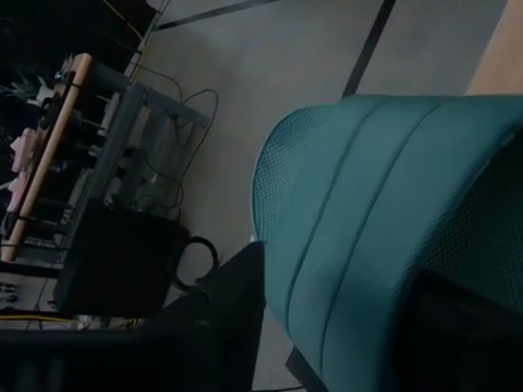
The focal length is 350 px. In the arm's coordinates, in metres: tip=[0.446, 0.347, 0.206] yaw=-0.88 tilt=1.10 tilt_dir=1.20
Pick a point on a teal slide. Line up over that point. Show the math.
Teal slide: pixel (461, 186)
Going straight down, the gripper lands at: (316, 260)
Gap right in the image ≈ 0.049 m
Gap up in the image ≈ 0.000 m
Image right, in the arm's axes = (cos(yaw), sin(yaw)) = (cos(-0.88), sin(-0.88)) = (0.637, -0.771)
Image up, in the arm's axes = (-sin(yaw), cos(yaw)) = (0.771, 0.637)
Move = gap right × image right + gap up × image up = 0.049 × (0.637, -0.771) + 0.000 × (0.771, 0.637) = (0.031, -0.038) m
New position = tip + move = (0.446, 0.347) + (0.031, -0.038) = (0.477, 0.309) m
Length of the move = √(0.031² + (-0.038)²) = 0.049 m
Already lined up (within 0.02 m)? 0.049 ≥ 0.02, so no
